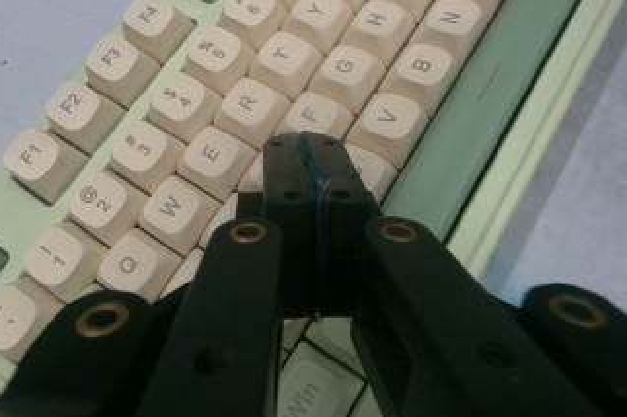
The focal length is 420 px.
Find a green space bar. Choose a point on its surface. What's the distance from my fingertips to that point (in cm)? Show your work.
Where the fingertips would meet: at (295, 179), depth ≈ 10.8 cm
Green space bar: at (435, 182), depth ≈ 10.7 cm
Forward = object depth - fingertip depth = 10.7 - 10.8 = -0.1 cm
Right of the fingertips ≈ 3.5 cm
Down from the fingertips ≈ 0.1 cm
Total distance = √(forward² + right² + down²) = √((-0.1)² + 3.5² + 0.1²) = 3.5 cm
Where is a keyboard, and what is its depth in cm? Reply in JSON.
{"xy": [417, 59], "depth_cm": 11.9}
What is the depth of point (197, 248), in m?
0.115
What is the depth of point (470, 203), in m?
0.110
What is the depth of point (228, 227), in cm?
7.9
